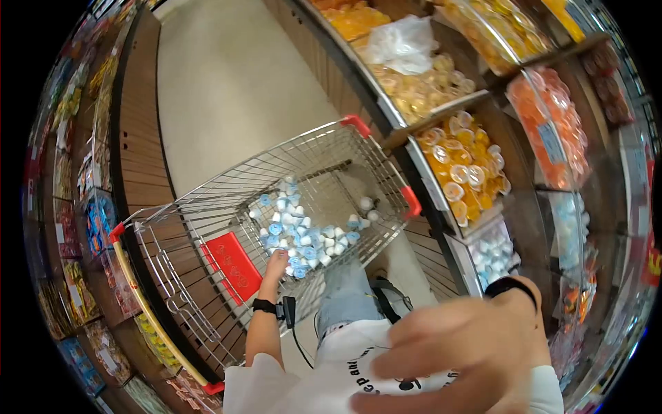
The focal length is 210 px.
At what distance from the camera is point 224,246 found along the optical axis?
1.968ft

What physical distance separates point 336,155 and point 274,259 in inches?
18.83

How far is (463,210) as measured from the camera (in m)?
0.484

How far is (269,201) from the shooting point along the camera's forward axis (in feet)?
2.663

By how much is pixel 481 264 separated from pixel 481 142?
38.1 cm

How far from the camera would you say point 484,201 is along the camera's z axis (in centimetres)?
54.0

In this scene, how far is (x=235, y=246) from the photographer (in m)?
0.638

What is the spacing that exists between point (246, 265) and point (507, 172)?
91.2 centimetres

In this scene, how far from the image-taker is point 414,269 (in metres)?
1.230

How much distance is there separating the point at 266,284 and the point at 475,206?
590 millimetres

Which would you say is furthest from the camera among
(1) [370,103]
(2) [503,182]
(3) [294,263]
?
(3) [294,263]

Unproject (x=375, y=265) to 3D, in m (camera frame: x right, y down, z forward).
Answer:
(0.168, 0.363, 1.150)

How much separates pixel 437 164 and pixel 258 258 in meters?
0.691

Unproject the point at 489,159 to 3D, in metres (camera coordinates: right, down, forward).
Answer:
(0.420, -0.123, 0.506)

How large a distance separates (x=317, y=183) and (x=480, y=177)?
0.579m

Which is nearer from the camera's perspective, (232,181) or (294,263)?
(232,181)

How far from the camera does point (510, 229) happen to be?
60.0 centimetres

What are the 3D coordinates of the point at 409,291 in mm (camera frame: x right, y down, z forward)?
(422, 592, 1263)

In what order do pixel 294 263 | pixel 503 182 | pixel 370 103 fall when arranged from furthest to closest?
pixel 294 263
pixel 370 103
pixel 503 182

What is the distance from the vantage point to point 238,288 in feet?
1.786

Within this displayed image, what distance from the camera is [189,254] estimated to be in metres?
0.943

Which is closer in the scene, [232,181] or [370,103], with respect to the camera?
[232,181]
